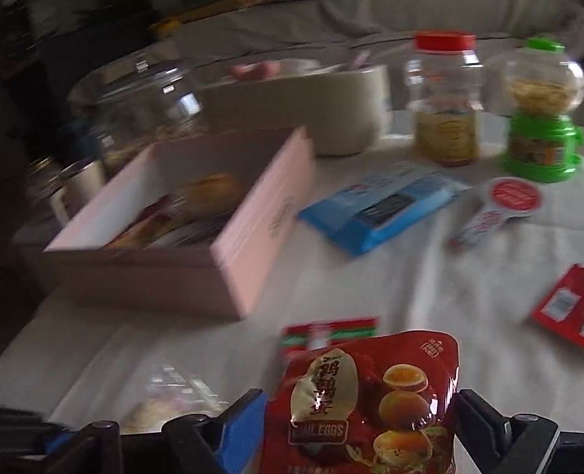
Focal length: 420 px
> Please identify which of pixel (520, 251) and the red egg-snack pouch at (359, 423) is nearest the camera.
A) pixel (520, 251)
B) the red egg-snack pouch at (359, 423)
B) the red egg-snack pouch at (359, 423)
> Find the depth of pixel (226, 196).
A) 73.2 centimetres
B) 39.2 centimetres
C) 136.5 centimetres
B) 39.2 centimetres
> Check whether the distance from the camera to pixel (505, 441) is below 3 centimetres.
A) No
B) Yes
A) No
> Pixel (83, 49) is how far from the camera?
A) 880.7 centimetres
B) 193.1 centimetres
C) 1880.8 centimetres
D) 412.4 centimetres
B) 193.1 centimetres
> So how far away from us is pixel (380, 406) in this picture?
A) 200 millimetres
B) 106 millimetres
B) 106 millimetres
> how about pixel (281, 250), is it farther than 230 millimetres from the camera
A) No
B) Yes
B) Yes
